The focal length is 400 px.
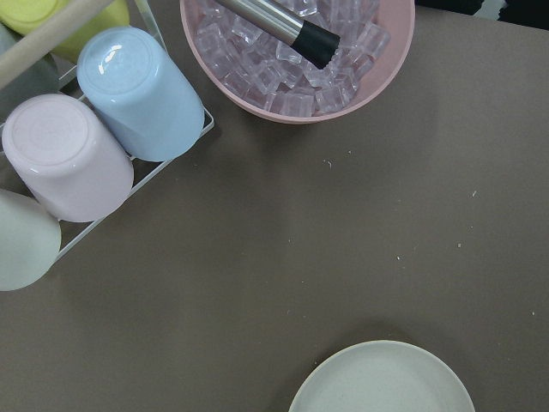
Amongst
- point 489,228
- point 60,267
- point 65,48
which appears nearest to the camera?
point 65,48

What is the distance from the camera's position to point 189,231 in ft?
1.33

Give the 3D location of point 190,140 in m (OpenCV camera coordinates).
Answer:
(-0.068, -0.054, 0.318)

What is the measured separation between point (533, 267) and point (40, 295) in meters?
0.52

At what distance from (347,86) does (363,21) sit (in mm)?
65

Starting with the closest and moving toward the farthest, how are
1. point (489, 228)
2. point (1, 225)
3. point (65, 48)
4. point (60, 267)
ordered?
point (1, 225)
point (65, 48)
point (60, 267)
point (489, 228)

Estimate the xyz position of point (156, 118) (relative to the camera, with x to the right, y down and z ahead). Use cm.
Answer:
(-8.1, -6.2, 27.4)

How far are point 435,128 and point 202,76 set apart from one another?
0.26 m

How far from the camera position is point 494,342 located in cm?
43.2

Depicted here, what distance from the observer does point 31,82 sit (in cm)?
29.1

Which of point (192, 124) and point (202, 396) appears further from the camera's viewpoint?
point (202, 396)

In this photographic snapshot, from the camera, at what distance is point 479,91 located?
0.45 meters

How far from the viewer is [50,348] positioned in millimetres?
384

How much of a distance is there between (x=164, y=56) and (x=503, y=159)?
1.242ft

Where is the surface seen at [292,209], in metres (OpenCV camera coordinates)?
(0.019, 0.002, 0.417)

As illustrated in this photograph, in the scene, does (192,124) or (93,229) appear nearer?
(192,124)

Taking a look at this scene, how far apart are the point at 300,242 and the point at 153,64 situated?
23.2cm

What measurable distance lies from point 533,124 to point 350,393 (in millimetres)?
359

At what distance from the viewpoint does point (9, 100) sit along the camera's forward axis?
28.3cm

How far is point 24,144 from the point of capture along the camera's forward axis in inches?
9.48

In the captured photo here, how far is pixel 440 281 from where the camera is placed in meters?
0.43

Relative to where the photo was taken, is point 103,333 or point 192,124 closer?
point 192,124

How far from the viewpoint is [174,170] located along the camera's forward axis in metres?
0.41
